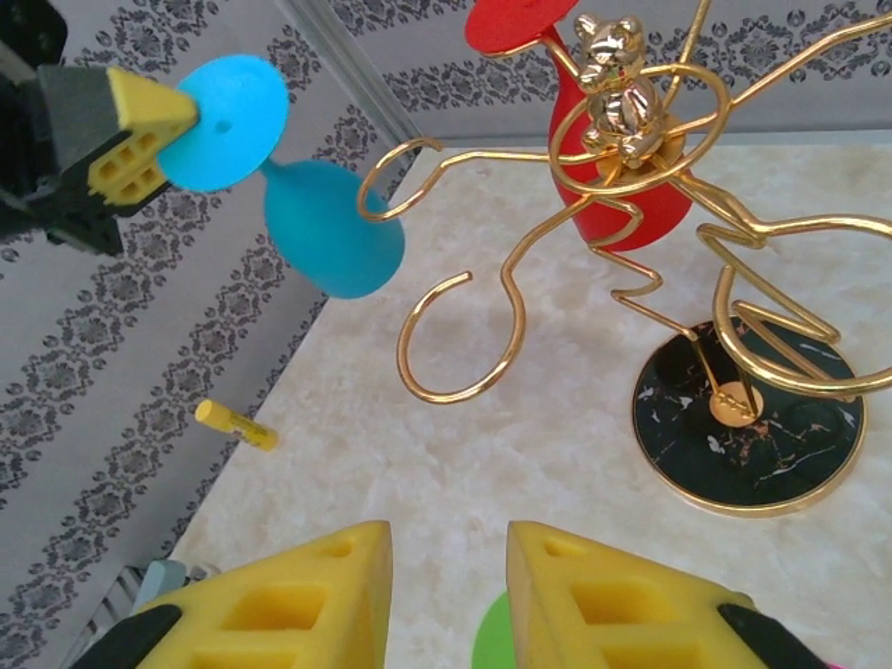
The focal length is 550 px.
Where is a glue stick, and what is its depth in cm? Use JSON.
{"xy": [212, 414], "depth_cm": 60.5}
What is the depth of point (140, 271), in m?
0.648
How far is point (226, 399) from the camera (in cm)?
76.4
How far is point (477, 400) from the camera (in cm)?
55.0
